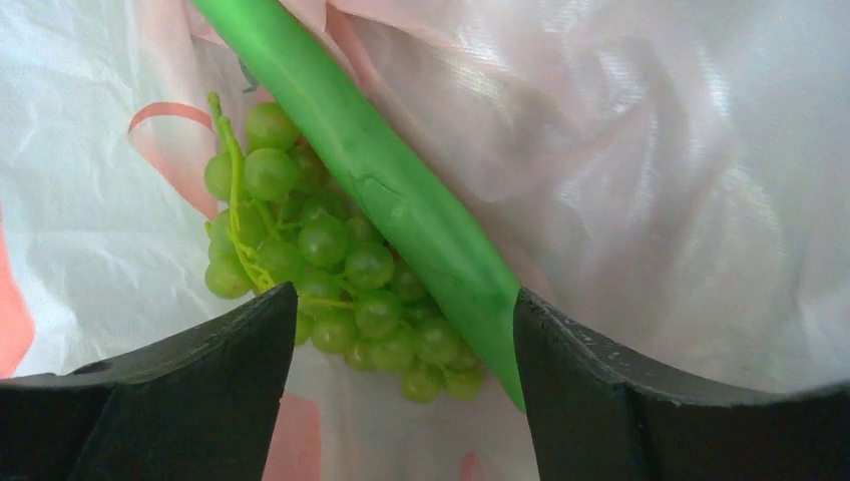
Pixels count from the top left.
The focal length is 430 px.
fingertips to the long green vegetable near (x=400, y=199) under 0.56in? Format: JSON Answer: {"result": false}
